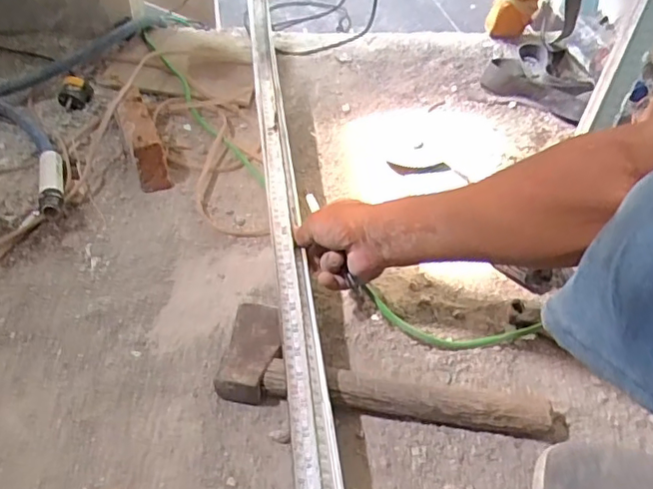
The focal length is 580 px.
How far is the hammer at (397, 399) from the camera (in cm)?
56.1
